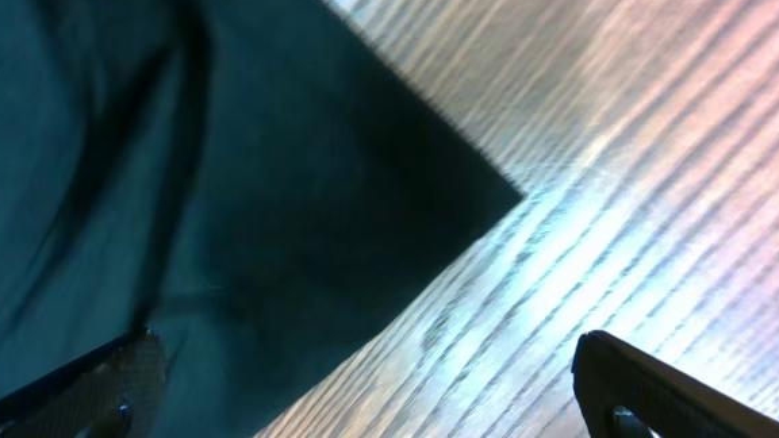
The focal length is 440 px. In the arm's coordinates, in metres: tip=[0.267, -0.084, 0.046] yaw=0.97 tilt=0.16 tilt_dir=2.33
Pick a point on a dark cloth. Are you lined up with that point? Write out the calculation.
Dark cloth: pixel (192, 152)
Going straight down, the gripper lands at: (363, 250)
Gap right in the picture ≈ -0.055 m
Gap up in the picture ≈ 0.034 m
Picture right, in the arm's axes = (cos(yaw), sin(yaw)) = (cos(0.97), sin(0.97)) = (0.565, 0.825)
Picture up, in the arm's axes = (-sin(yaw), cos(yaw)) = (-0.825, 0.565)
Move = gap right * picture right + gap up * picture up = -0.055 * (0.565, 0.825) + 0.034 * (-0.825, 0.565) = (-0.059, -0.026) m
Target = tip + move = (0.267, -0.084) + (-0.059, -0.026) = (0.208, -0.110) m
Length of the move = sqrt((-0.059)^2 + (-0.026)^2) = 0.064 m
Lined up (within 0.02 m)? 0.064 >= 0.02, so no
